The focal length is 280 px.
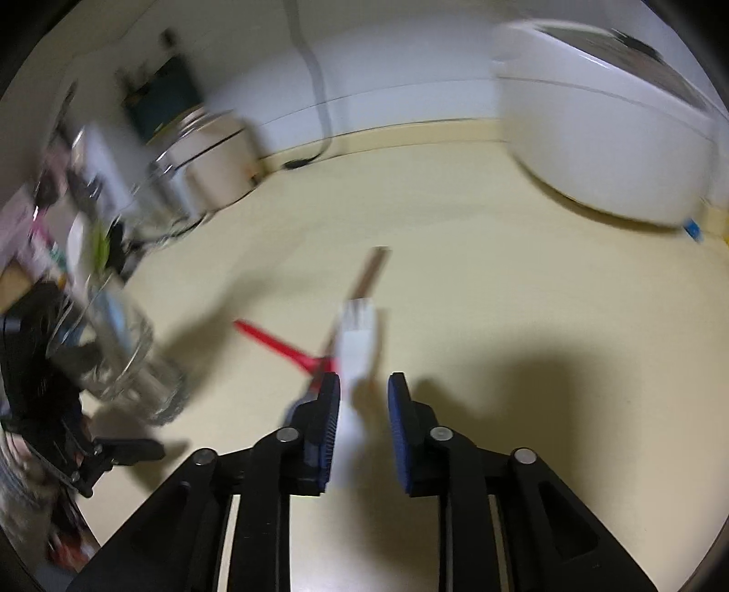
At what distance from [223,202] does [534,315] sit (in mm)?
570

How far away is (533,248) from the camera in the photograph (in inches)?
7.54

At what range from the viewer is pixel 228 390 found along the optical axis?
0.178 metres

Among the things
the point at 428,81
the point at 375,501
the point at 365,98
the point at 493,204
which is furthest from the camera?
the point at 365,98

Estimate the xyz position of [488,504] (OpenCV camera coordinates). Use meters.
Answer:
(0.030, 0.045, 0.049)

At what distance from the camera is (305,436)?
0.079 meters

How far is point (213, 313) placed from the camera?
0.820 feet

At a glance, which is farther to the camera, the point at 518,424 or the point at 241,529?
the point at 518,424

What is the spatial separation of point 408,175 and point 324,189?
0.125m

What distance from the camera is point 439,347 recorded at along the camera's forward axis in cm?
15.8

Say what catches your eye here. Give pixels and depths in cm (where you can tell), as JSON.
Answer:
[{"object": "big white rice cooker", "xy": [606, 136]}, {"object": "cream desk", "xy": [501, 283], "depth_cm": 17.8}, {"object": "red utensil", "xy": [278, 344], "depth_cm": 19.5}, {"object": "white fork", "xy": [358, 337], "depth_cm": 17.8}]

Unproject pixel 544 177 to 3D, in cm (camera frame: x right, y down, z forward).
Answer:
(19.0, -13.7, 22.0)

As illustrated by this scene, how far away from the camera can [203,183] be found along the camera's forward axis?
454 millimetres

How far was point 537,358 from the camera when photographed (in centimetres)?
13.3

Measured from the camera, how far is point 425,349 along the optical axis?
6.29 inches

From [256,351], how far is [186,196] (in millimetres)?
429

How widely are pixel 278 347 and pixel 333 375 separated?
91mm

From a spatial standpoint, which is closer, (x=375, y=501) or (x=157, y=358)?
(x=375, y=501)
